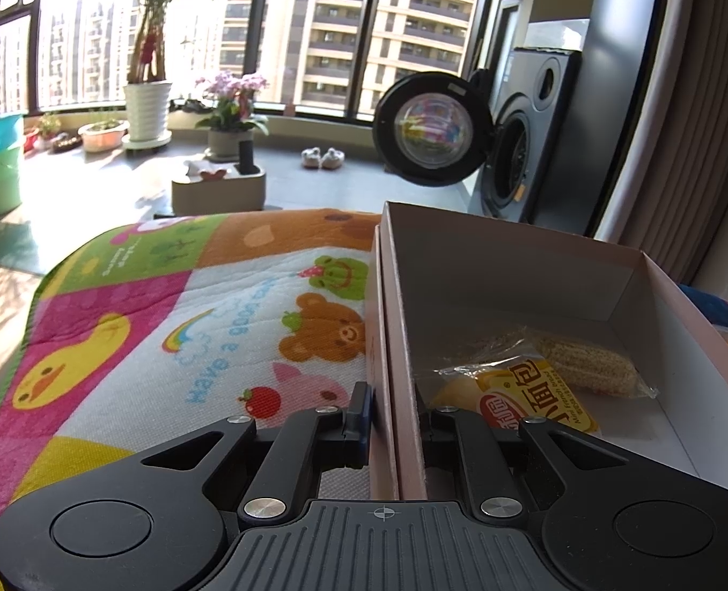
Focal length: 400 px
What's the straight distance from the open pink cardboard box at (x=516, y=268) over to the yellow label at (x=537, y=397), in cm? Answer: about 10.9 cm
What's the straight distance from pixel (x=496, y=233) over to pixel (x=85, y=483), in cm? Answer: about 22.7 cm
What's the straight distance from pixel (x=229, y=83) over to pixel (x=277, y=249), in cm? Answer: about 198.8 cm
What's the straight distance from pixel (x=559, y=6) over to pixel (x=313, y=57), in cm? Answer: about 150.3 cm
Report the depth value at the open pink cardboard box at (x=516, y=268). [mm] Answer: about 239 mm
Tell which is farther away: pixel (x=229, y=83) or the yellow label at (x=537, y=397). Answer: pixel (x=229, y=83)
